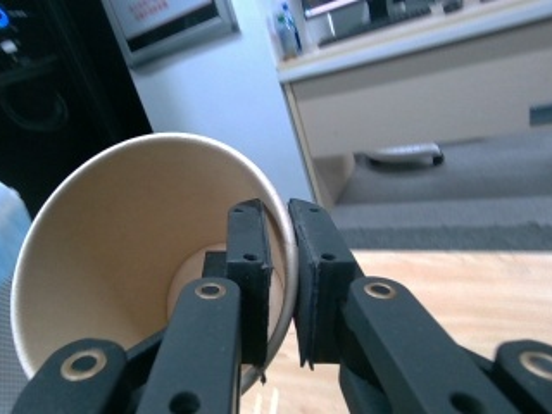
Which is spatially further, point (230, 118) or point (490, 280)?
point (230, 118)

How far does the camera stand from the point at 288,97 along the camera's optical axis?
5.154 ft

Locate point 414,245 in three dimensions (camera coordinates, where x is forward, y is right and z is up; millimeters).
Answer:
(1503, 534, -151)

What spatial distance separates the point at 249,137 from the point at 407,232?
803mm

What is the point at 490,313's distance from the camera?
390 mm

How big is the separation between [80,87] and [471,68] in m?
1.476

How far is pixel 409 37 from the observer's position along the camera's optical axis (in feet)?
4.213

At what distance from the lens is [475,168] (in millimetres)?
1886

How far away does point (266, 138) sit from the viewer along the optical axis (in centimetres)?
170.8

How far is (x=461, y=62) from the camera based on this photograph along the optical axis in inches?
50.63

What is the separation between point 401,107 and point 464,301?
3.795 ft

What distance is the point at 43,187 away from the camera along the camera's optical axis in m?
1.476

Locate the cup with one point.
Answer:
(126, 266)

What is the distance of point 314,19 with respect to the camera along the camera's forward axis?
1.865 meters

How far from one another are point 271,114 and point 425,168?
35.57 inches

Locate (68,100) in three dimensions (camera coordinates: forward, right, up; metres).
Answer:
(1.538, -0.899, 0.460)

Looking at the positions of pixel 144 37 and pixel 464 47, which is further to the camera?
pixel 144 37

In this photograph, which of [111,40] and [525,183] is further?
[525,183]
